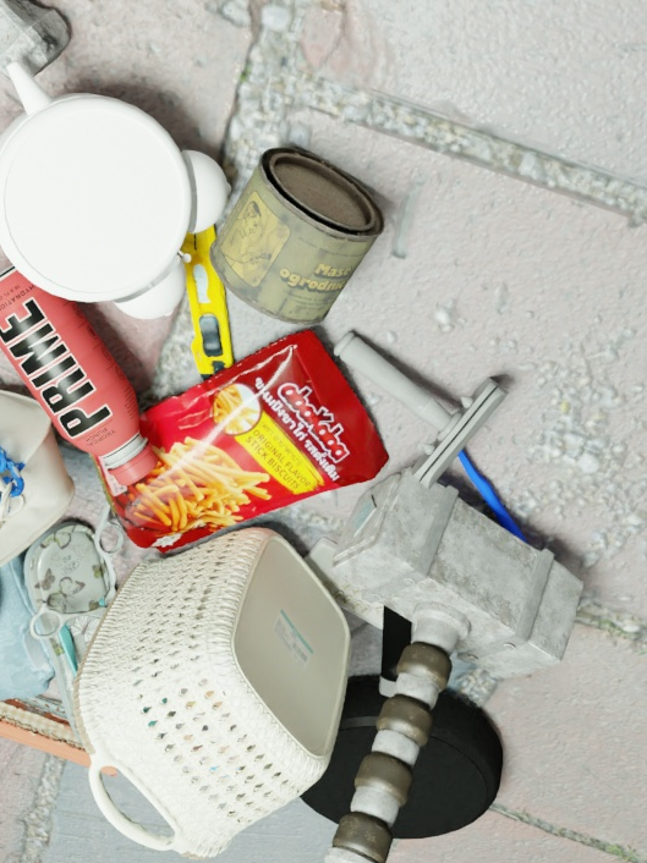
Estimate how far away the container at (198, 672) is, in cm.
86.2
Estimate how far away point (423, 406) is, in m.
0.77
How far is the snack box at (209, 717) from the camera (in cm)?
105.3
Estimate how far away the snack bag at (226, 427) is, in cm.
85.8
